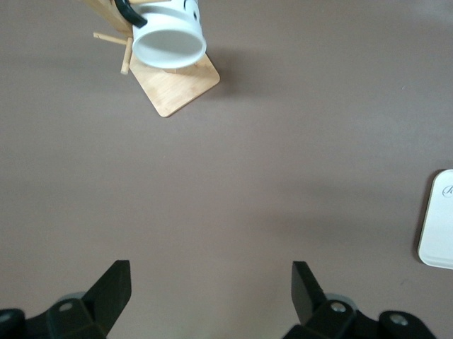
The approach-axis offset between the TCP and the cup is 206 millimeters.
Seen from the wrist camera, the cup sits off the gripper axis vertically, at 213 millimeters up.
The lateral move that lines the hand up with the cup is 64 millimeters left.
